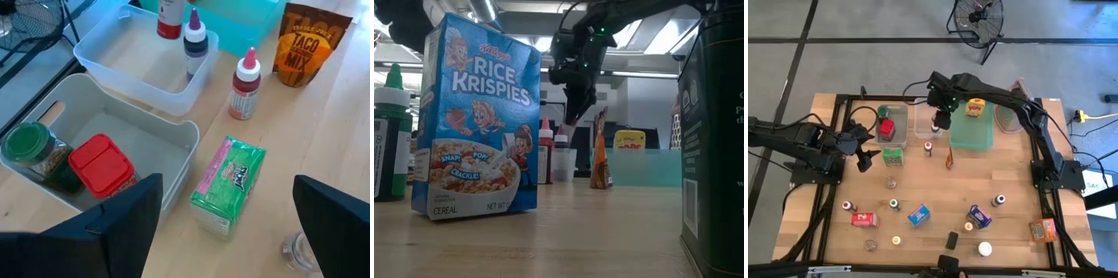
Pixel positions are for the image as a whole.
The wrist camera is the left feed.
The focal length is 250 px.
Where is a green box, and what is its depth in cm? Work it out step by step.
Location: (227, 181)
Edge pixels: (204, 176), (247, 195)
Size in the image = sqrt((247 - 204)^2 + (195 - 176)^2) = 47 px
True size ≈ 3.8 cm
Depth = focal length * true size / size in the image = 250 * 3.8 / 47 = 20.2 cm
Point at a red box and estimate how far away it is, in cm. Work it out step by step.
Location: (101, 164)
Edge pixels: (83, 182), (122, 152)
Size in the image = sqrt((122 - 83)^2 + (182 - 152)^2) = 49 px
True size ≈ 4.7 cm
Depth = focal length * true size / size in the image = 250 * 4.7 / 49 = 24.0 cm
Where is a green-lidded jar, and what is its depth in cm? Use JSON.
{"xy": [29, 147], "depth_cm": 23.4}
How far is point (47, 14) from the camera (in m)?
1.401
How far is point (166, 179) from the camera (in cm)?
33.2
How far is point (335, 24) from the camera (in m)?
0.299
